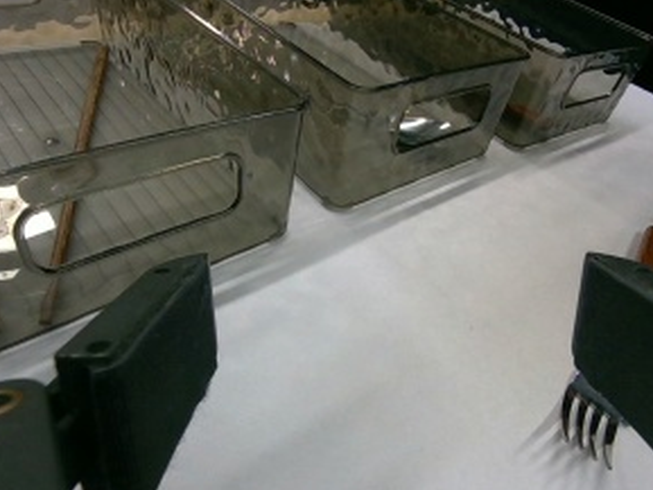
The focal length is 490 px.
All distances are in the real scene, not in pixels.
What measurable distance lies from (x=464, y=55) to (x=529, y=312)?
199mm

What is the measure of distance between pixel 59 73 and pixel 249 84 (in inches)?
7.25

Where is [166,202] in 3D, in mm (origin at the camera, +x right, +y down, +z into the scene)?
(-84, -23, 265)

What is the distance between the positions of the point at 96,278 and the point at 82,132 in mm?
138

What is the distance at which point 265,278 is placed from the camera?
0.781ft

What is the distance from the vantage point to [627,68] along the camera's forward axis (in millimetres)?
392

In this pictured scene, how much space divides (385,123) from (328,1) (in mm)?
272

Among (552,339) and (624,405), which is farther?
(552,339)

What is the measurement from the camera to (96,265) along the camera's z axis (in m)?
0.192

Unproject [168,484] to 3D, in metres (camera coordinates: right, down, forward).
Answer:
(-0.052, 0.079, 0.164)

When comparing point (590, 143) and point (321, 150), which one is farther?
point (590, 143)

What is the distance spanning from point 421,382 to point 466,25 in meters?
0.257

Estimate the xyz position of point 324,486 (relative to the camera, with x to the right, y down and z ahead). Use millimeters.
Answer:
(-1, 84, 170)

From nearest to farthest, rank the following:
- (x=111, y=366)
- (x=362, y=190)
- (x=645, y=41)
(x=111, y=366) → (x=362, y=190) → (x=645, y=41)

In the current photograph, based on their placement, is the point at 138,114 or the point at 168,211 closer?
the point at 168,211

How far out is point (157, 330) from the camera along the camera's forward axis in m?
0.075

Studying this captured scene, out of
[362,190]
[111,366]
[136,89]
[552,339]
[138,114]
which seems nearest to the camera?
[111,366]

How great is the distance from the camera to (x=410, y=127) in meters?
0.357

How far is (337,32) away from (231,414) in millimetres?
389

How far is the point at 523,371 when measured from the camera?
8.59 inches

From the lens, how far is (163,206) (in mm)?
262

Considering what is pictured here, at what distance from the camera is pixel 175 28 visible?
11.18 inches

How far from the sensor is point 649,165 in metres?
0.392
